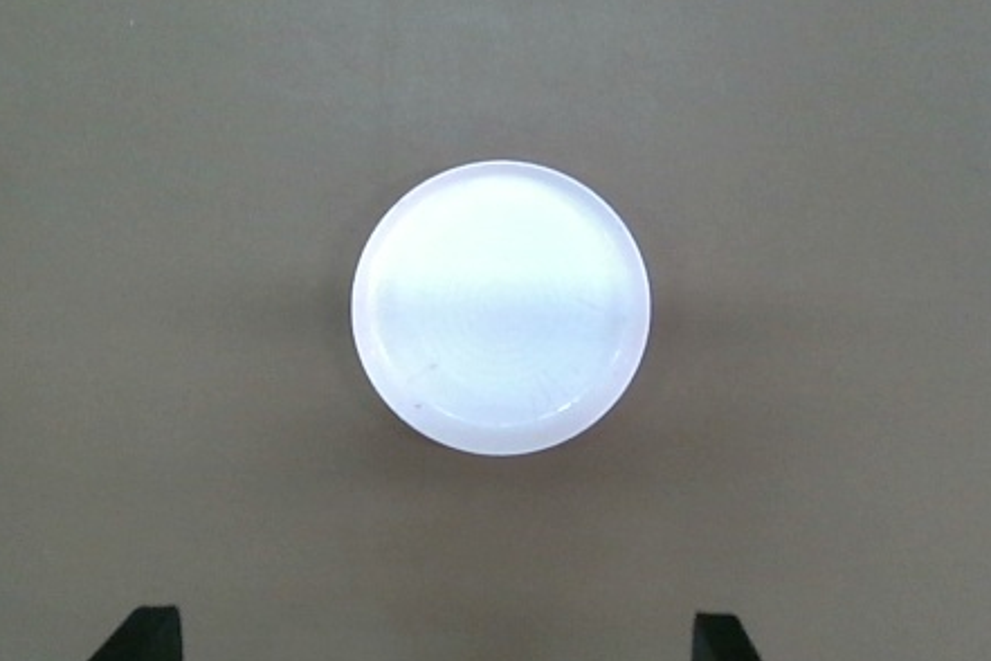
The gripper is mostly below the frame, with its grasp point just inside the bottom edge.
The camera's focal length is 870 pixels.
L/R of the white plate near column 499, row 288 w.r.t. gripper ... Right
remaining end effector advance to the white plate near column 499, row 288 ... 15 in
